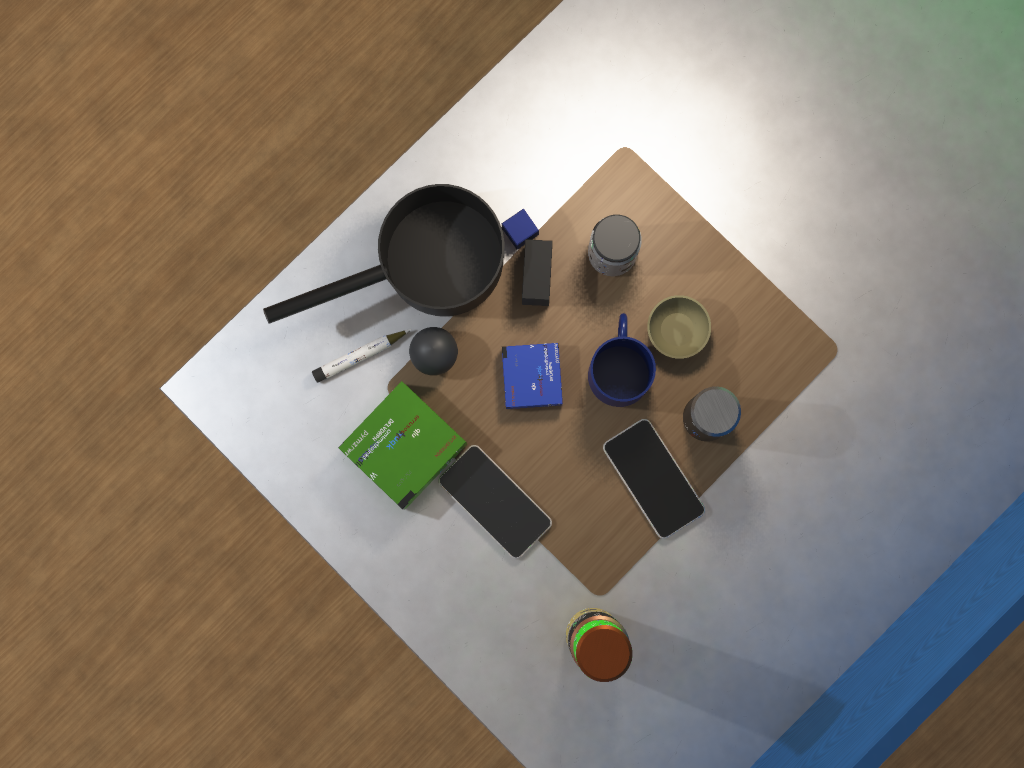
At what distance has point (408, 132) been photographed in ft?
10.365

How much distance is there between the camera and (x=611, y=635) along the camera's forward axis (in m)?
1.929

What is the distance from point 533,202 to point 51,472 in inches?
49.68

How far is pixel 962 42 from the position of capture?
2.337m

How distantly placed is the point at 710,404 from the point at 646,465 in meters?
0.156

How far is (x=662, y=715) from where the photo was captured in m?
2.257

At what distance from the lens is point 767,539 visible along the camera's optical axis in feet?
7.470

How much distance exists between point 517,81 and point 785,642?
0.865 meters

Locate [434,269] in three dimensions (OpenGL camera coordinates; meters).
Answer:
(-0.108, 0.160, -2.309)

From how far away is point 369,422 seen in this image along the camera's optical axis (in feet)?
7.362

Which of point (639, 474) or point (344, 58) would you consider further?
point (344, 58)

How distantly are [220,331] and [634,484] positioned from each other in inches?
24.14

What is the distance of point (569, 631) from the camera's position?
2.162 meters

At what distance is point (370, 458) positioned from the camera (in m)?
2.240

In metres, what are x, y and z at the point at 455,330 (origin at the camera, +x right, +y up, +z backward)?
(-0.079, 0.074, -2.305)

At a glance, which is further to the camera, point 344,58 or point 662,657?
point 344,58

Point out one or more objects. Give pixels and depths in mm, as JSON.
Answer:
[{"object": "block", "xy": [520, 228], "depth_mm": 2279}]
